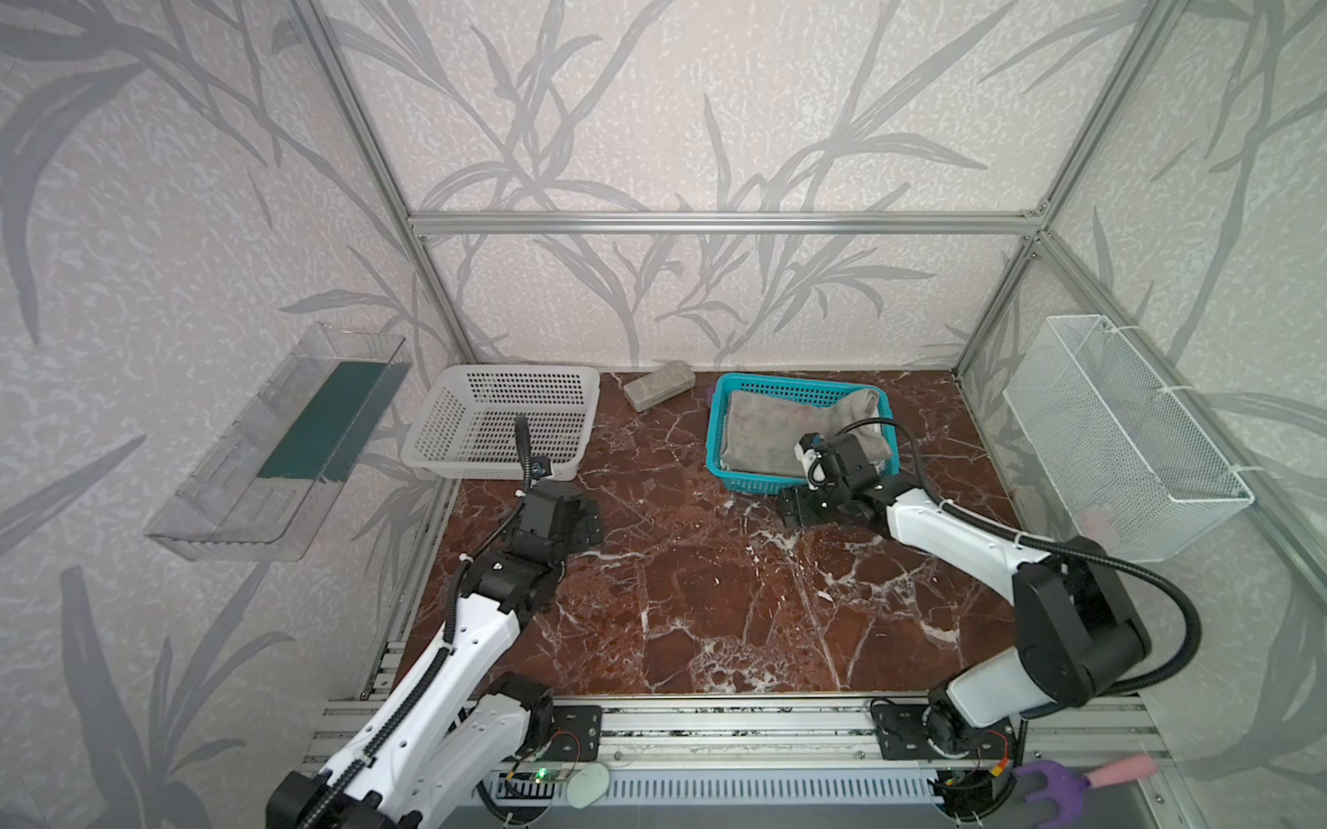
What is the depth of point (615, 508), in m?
1.006
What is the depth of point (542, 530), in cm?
59.5
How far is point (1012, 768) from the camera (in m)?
0.720
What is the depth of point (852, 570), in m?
0.927
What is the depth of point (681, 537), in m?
0.967
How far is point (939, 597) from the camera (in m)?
0.894
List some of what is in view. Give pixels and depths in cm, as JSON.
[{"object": "grey sponge block", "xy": [675, 378], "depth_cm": 119.5}, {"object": "aluminium front rail frame", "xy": [808, 760], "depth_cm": 74.5}]
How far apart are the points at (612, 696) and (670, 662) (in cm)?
10.1
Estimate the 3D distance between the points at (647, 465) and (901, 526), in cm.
58.0
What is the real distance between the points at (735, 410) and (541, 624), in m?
0.539
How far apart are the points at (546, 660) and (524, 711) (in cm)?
20.3
